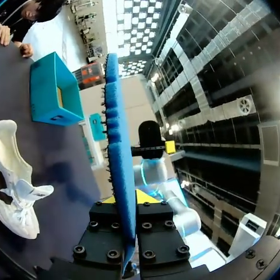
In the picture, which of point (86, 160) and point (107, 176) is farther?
point (107, 176)

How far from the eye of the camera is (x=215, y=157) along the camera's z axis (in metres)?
4.875

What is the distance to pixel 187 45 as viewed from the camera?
4239mm

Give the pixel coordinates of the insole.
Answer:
(118,146)

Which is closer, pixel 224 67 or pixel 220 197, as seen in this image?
pixel 224 67

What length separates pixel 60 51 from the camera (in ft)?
7.965

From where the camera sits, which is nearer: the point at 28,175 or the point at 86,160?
the point at 28,175

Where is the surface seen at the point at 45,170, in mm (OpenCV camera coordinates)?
(-369, 119, 367)

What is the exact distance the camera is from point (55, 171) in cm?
44.2

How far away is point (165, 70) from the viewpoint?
6710mm

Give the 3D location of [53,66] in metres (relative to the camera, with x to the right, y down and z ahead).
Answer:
(-0.346, -0.305, 0.344)

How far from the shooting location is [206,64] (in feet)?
12.794

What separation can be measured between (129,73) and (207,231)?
40.511 feet

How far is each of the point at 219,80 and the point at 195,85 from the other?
1310 millimetres

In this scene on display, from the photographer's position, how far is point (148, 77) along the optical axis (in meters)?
8.118

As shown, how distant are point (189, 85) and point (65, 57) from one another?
5556 mm

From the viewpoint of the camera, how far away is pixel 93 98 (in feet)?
8.009

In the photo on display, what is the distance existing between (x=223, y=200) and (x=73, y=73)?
8.640 m
